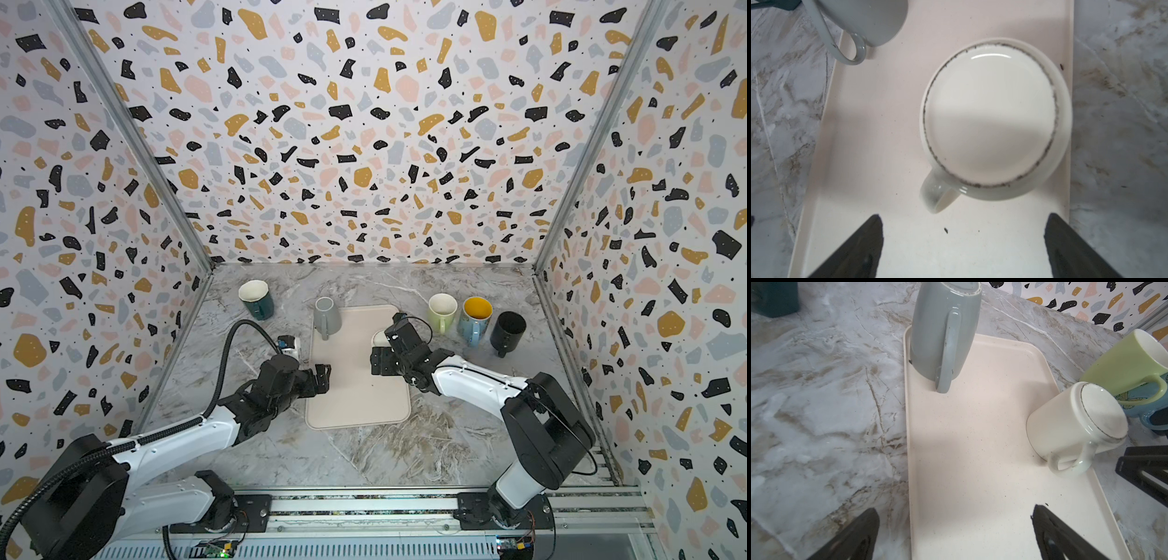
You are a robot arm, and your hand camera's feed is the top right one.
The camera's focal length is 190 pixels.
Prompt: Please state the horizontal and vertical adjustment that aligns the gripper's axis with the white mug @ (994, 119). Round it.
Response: 1 cm right, 4 cm up.

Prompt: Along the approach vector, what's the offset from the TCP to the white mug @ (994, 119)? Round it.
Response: 2 cm.

